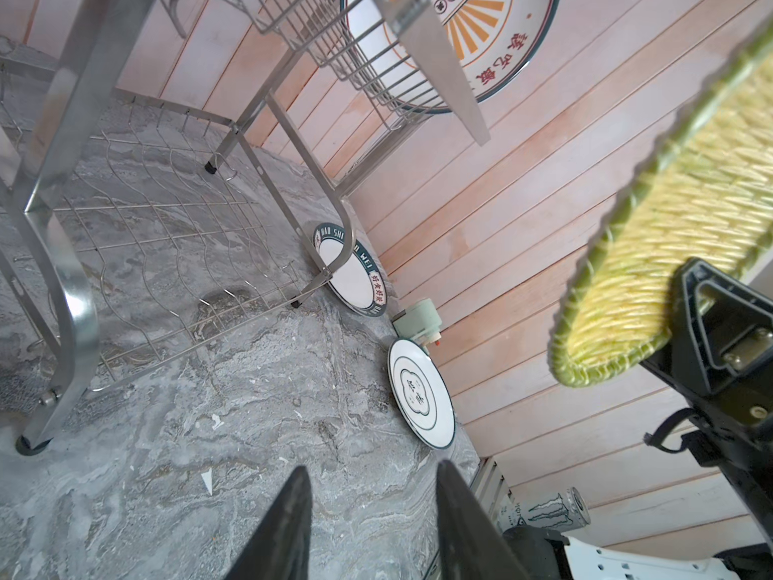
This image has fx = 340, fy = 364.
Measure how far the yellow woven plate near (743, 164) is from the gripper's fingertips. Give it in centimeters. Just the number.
20.6

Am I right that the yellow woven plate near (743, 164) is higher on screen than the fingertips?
yes

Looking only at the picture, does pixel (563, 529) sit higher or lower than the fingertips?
lower

